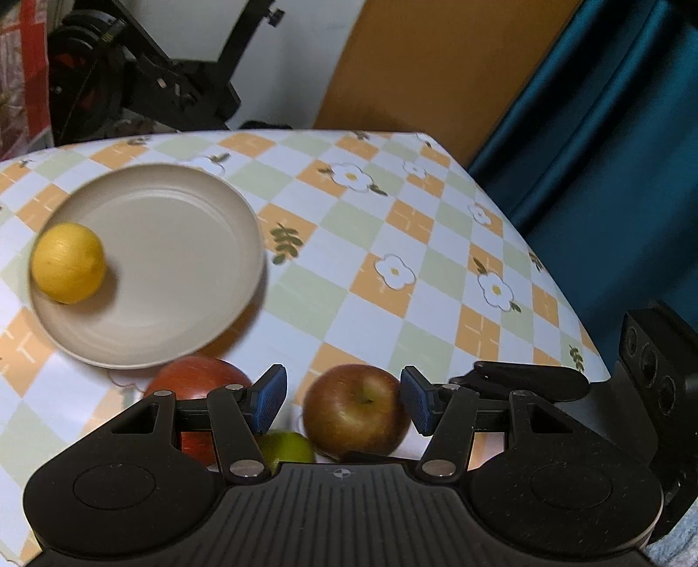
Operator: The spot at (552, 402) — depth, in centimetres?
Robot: Roughly 15.6 centimetres.
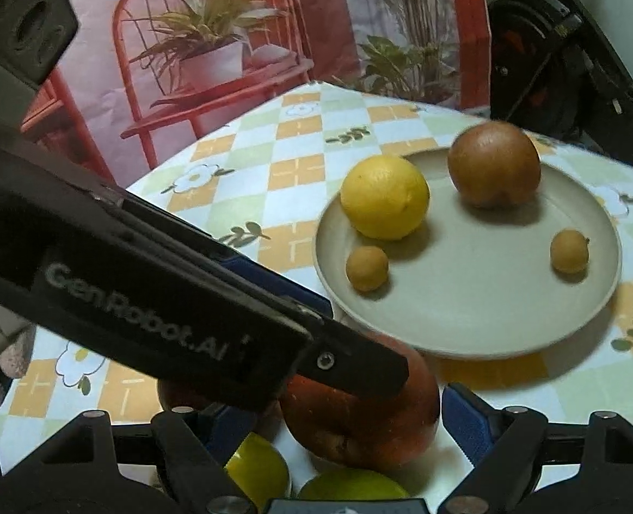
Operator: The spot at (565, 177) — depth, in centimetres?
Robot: Roughly 24.7 centimetres.
